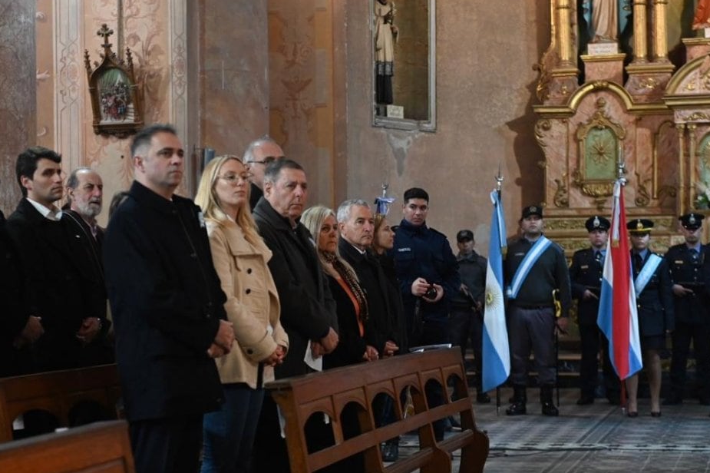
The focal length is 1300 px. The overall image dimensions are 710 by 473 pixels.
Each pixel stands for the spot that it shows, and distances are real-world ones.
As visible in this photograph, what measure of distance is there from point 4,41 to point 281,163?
4.77ft

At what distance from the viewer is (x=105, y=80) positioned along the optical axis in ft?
32.6

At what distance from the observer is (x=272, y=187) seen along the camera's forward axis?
19.5ft

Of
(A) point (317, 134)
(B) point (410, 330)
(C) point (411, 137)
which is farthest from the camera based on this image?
(C) point (411, 137)

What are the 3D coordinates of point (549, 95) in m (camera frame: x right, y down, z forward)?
(2.48, -1.79, 16.59)

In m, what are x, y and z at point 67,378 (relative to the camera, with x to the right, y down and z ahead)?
(-1.10, 0.54, 5.00)

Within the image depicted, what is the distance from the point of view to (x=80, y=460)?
317cm

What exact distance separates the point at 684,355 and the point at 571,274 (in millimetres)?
1327

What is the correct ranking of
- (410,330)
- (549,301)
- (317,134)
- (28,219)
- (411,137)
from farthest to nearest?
(411,137) → (317,134) → (549,301) → (410,330) → (28,219)

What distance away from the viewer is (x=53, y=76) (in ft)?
34.7

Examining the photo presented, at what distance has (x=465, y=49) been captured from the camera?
57.2ft

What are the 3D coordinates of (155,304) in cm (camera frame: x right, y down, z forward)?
(-70, 24, 456)

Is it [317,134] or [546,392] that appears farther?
[317,134]

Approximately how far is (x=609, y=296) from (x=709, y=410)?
138 cm

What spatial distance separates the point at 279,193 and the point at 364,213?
153cm

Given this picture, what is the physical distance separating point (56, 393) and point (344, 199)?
31.2 feet

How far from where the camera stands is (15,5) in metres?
6.24

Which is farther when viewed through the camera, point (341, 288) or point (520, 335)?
point (520, 335)

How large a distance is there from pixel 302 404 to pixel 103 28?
5.77 metres

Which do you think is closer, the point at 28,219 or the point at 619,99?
the point at 28,219

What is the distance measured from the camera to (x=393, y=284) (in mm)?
8059

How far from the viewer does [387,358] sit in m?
5.93

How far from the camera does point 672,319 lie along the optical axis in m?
11.6
